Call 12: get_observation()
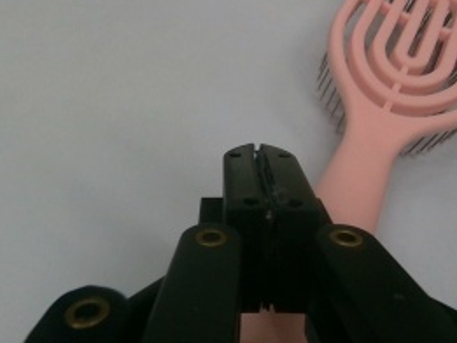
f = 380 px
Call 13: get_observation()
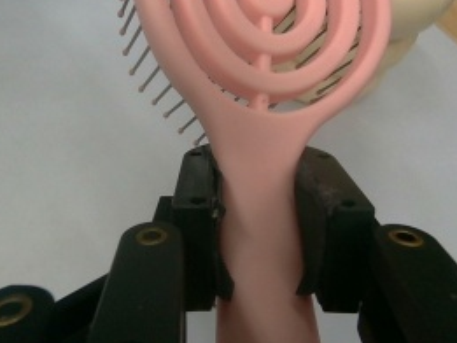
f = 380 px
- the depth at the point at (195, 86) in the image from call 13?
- 0.084 metres
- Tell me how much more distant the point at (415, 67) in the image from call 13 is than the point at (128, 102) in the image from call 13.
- 0.063 metres
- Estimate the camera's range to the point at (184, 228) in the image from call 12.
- 0.143 metres
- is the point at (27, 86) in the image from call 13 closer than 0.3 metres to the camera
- yes
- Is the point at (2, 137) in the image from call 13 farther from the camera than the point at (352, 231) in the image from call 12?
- yes
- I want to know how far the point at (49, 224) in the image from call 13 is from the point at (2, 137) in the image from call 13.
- 0.060 metres
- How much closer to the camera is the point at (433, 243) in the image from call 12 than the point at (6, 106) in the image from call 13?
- 0.070 metres
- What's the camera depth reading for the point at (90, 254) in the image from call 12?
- 0.135 metres
